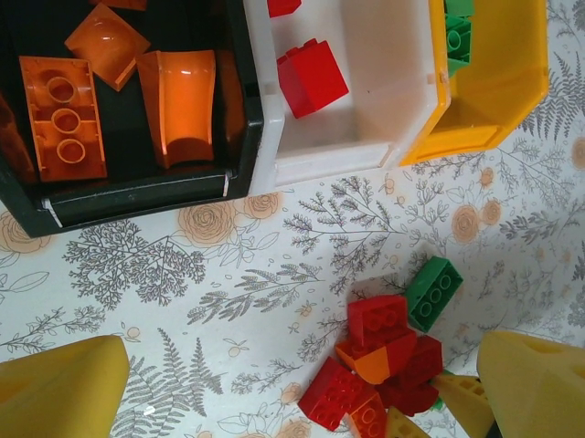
Say someone nudges the yellow bin seen at (494, 91) straight toward the middle of the picture. Would it slide right or left?
A: right
B: left
Answer:
B
Hit the black bin seen at (136, 196) sideways toward the farthest side edge of the frame. Which way is that, left or right?
A: left
B: right
Answer:
B
